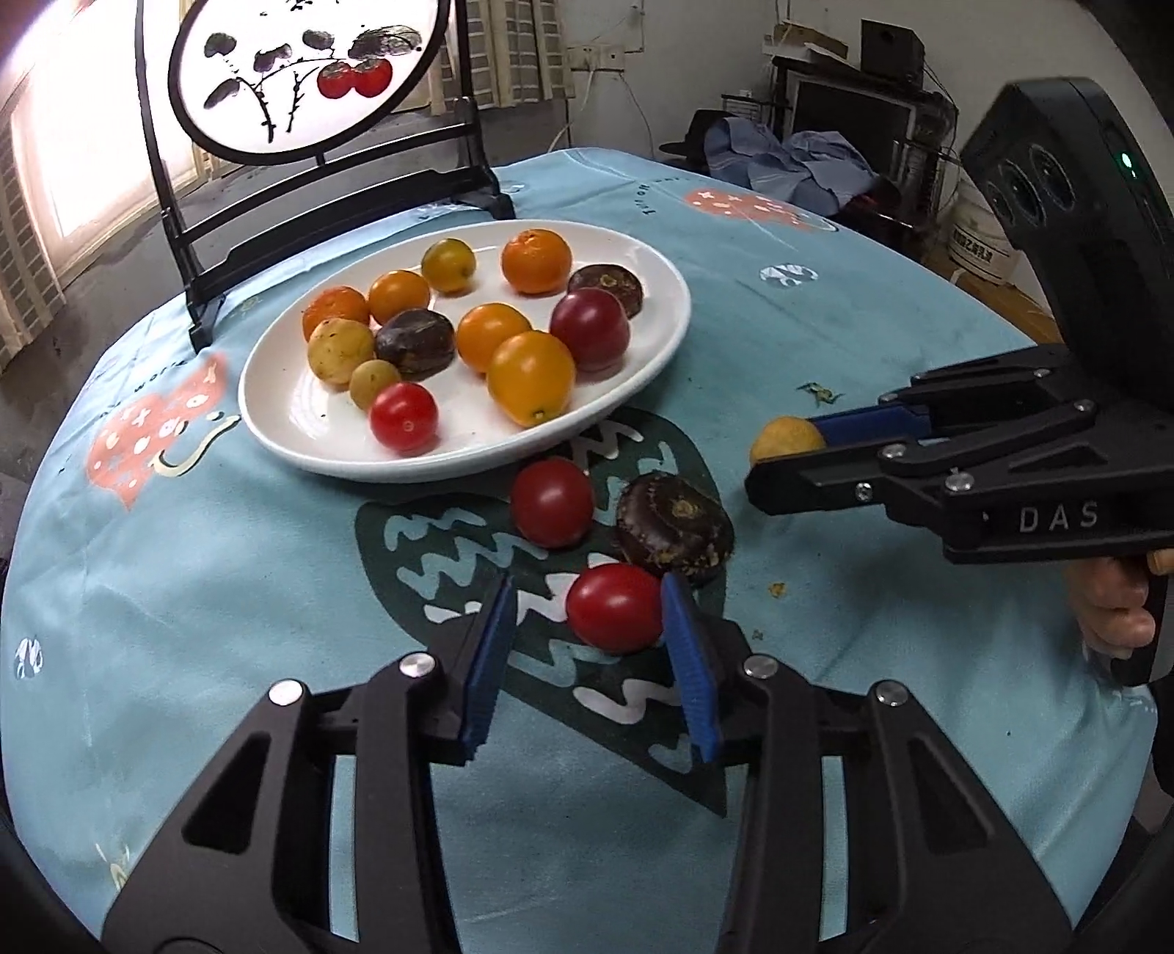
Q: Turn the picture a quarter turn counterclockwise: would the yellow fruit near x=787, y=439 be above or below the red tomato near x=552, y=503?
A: above
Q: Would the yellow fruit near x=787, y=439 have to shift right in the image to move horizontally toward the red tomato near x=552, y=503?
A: no
